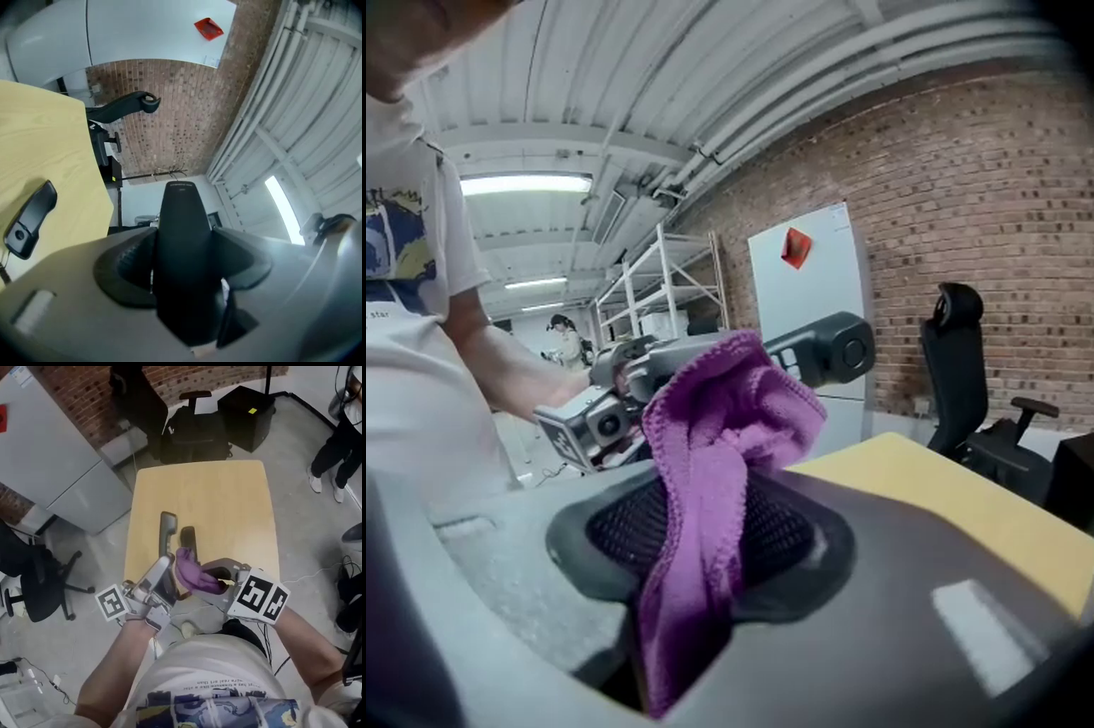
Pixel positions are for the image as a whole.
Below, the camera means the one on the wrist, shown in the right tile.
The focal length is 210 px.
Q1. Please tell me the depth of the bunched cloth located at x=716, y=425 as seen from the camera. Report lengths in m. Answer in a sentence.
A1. It's roughly 0.105 m from the lens.

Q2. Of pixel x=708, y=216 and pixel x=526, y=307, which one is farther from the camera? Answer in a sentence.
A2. Pixel x=526, y=307 is further.

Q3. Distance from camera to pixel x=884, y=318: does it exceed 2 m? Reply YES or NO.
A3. NO

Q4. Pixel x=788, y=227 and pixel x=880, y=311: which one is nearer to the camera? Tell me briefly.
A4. Pixel x=788, y=227.

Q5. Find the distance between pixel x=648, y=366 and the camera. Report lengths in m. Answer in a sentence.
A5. I'd say 0.156 m.

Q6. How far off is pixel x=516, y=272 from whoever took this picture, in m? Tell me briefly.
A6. Somewhere near 2.663 m.

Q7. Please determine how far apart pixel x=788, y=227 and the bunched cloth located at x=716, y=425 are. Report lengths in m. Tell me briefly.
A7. Roughly 1.042 m in a straight line.

